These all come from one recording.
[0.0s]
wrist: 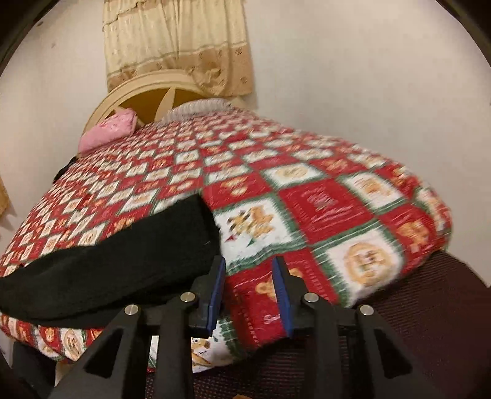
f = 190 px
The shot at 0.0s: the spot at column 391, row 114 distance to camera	0.81 meters
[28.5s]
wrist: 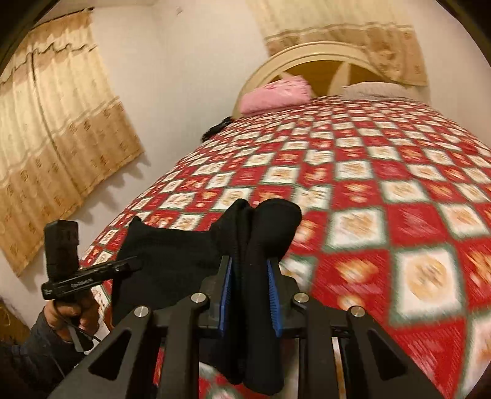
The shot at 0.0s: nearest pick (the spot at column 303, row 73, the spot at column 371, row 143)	the spot at column 371, row 143
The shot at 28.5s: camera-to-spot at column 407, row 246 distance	0.15 meters
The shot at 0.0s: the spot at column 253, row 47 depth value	1.49 meters
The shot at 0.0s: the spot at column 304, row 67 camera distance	1.39 meters
